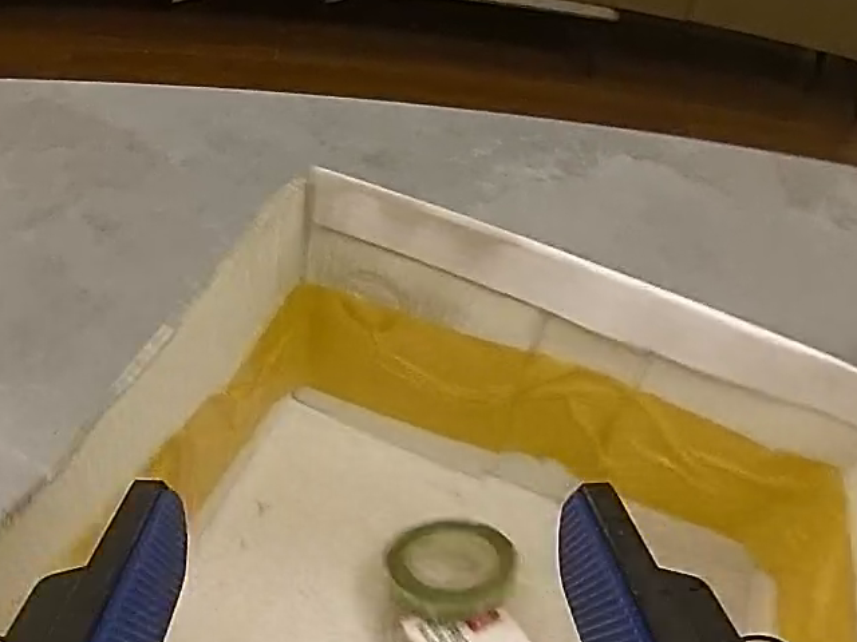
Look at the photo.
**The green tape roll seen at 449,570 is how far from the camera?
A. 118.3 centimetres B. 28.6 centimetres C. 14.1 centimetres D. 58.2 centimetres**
B

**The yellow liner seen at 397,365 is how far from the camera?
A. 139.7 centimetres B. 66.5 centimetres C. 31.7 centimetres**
C

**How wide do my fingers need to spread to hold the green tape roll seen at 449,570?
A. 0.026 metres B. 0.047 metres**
B

